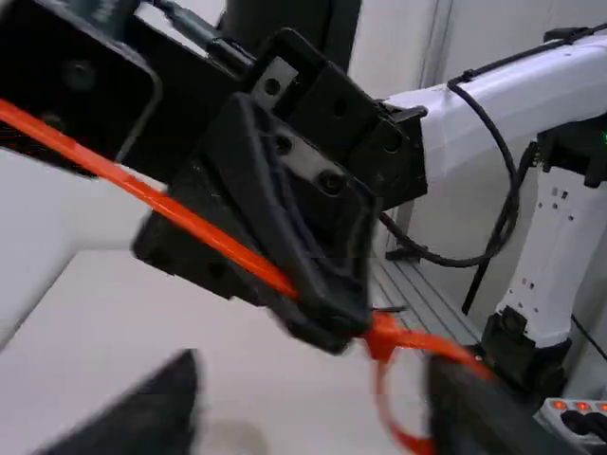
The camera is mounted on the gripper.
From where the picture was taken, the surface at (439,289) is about 79.6 cm away.
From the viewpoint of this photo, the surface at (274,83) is 14.1 cm away.
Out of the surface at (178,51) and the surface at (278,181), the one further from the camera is the surface at (178,51).
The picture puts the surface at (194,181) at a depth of 11.2 cm.
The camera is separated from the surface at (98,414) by 48.2 cm.
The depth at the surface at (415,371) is 61.4 cm.
